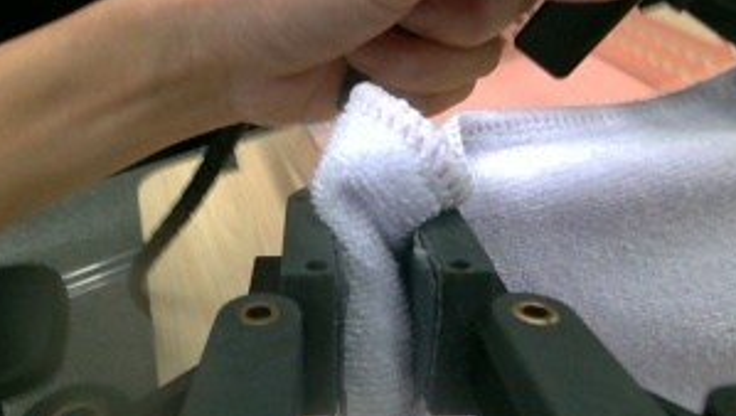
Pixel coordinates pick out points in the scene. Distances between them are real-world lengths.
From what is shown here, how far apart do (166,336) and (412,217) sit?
0.268m

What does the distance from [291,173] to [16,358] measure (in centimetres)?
22.6

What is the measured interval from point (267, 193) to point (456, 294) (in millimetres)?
341

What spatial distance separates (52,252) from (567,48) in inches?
60.72

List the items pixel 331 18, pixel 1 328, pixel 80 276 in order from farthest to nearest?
pixel 80 276
pixel 1 328
pixel 331 18

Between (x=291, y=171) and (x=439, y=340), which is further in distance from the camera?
(x=291, y=171)

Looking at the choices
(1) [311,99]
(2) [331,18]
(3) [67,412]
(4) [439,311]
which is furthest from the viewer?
(1) [311,99]

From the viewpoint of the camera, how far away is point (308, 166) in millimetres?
424

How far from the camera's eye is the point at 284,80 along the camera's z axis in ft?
0.596

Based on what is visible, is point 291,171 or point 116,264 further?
point 116,264

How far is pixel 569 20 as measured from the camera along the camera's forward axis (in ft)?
0.756

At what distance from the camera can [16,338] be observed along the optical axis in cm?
27.1

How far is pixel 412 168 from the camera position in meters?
0.090

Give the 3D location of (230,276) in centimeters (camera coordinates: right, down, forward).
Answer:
(-9.1, 4.5, 34.5)

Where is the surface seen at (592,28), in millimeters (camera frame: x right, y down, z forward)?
(92, -75, 229)

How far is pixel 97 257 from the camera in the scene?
1.396 m

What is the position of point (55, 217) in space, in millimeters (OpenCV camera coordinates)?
(-947, 30, 1534)

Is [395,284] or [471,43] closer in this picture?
[395,284]

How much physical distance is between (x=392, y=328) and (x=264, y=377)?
3.3 centimetres

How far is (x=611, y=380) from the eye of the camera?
0.059 m

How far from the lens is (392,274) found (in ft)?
0.294

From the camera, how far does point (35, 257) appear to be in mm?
1418
